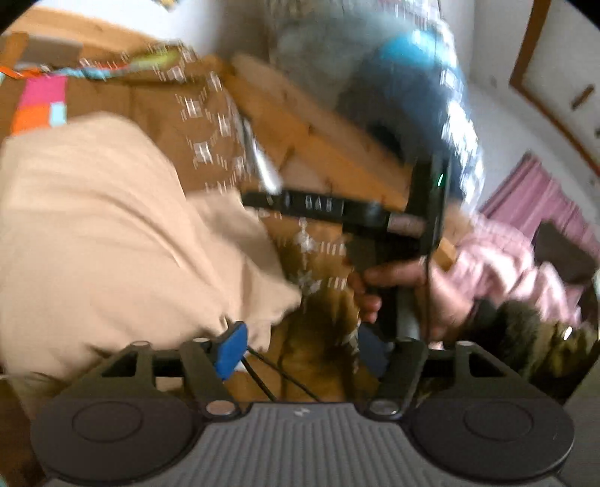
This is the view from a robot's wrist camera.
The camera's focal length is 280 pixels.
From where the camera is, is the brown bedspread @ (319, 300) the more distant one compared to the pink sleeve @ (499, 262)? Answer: Nope
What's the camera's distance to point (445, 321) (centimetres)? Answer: About 22.7 centimetres
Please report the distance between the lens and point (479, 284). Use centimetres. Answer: About 39.6 centimetres
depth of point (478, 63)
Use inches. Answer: About 92.8 inches
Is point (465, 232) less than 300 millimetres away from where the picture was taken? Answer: Nope
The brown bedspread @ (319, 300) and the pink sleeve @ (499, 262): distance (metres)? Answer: About 0.331 metres
